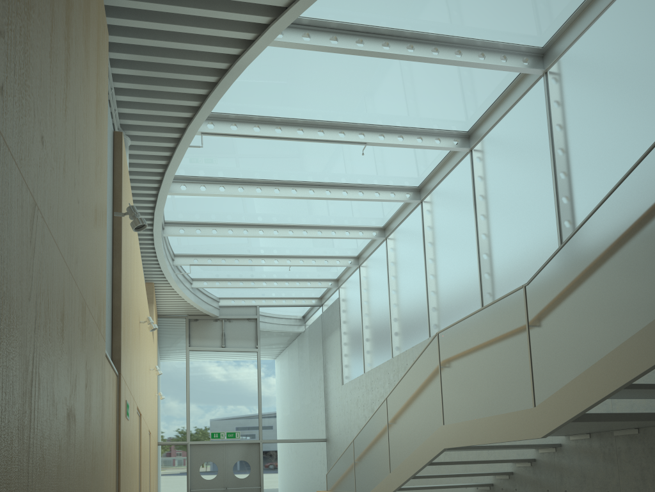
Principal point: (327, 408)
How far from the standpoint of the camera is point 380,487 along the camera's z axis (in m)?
7.46

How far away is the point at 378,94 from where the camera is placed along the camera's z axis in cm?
700

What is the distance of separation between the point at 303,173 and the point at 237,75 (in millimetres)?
3300

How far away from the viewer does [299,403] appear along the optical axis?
621 inches

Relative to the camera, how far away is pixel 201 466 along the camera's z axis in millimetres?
14882

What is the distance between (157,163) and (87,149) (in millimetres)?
5097

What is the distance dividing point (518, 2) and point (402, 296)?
5407 millimetres

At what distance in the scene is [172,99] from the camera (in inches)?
234

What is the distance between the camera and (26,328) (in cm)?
153

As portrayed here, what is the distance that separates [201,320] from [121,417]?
11497mm

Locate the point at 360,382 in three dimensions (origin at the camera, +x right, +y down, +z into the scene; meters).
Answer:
(0.79, -0.64, 12.95)

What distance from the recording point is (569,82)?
6.15 m

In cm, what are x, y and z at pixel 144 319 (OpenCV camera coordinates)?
(-271, -133, 808)

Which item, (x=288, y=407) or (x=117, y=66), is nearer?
(x=117, y=66)

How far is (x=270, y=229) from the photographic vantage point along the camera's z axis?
10773mm

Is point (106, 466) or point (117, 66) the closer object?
point (106, 466)

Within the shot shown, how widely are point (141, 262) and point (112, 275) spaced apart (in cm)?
296

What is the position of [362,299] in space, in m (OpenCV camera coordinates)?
(0.83, -2.59, 12.90)

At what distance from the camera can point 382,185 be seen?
9.52m

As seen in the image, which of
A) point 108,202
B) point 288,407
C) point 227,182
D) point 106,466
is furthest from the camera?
point 288,407

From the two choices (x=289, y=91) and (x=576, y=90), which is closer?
(x=576, y=90)

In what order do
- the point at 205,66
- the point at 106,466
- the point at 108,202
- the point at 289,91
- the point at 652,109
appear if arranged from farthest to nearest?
the point at 289,91
the point at 205,66
the point at 652,109
the point at 108,202
the point at 106,466

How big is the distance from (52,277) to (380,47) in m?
5.60
